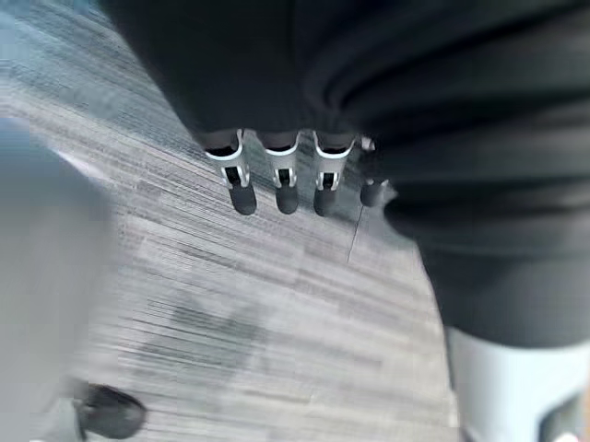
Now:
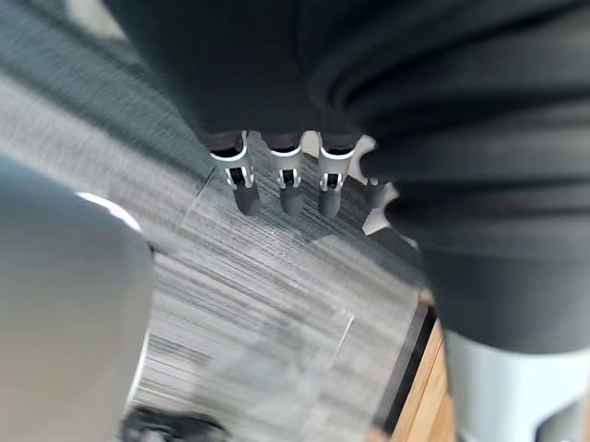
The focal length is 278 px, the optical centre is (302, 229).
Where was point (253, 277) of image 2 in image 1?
[343, 273]
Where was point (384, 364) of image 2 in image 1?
hidden
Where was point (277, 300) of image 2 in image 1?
[367, 291]
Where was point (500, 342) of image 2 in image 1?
on the gripper
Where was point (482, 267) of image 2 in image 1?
on the gripper
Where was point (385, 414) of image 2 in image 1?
hidden
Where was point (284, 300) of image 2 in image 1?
[372, 290]
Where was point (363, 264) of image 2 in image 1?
hidden
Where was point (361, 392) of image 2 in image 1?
hidden
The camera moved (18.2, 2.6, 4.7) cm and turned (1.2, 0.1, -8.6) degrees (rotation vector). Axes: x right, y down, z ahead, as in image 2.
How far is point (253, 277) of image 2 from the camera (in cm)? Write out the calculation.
Match in image 1: (343, 273)
Lens distortion: small
Without the rotation = (343, 273) rotated by (-1.2, -0.1, 8.6) degrees = (335, 285)
Shift in x = 335 − 253 = 82 px
Pixels from centre = 335 − 302 = 33 px
Depth = (focal length × move right − pixels from centre × move ahead) / shift = (278 × 18.2 − 33 × 4.7) / 82 = (5059.6 − 155.1) / 82 = 4904.5 / 82 = 59.8 cm
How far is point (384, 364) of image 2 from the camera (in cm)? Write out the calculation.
Match in image 1: hidden, so can't triangulate
Depth ≈ 69.6 cm
